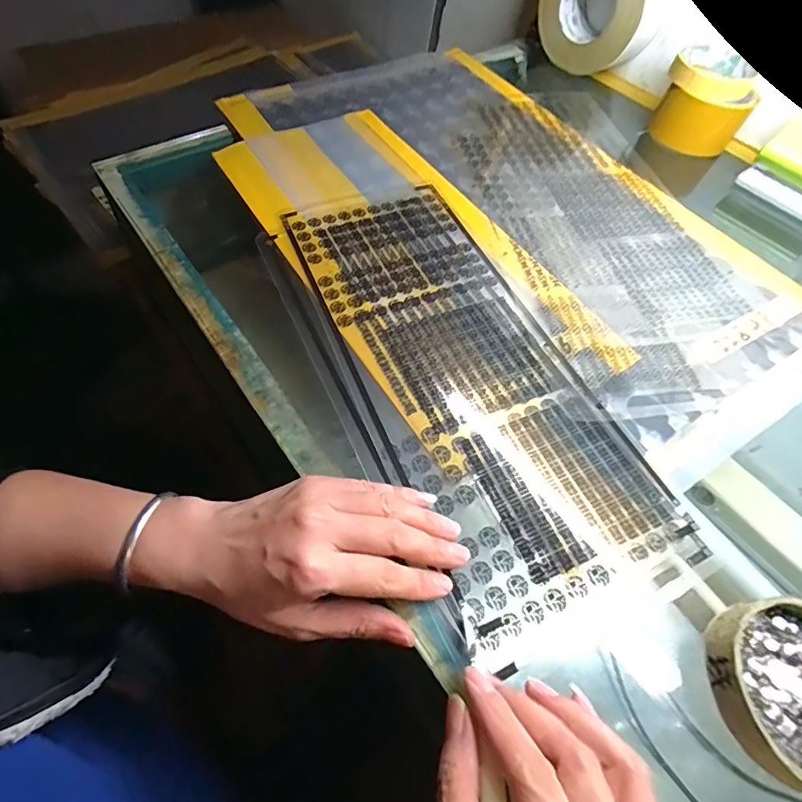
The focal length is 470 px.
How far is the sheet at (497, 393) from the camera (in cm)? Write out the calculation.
Edge pixels: (406, 195), (597, 609)
Physical size ≈ 33.8 cm
Size in the image = sqrt((597 - 406)^2 + (609 - 195)^2) = 456 px
Depth = focal length * physical size / size in the image = 470 * 33.8 / 456 = 34.8 cm
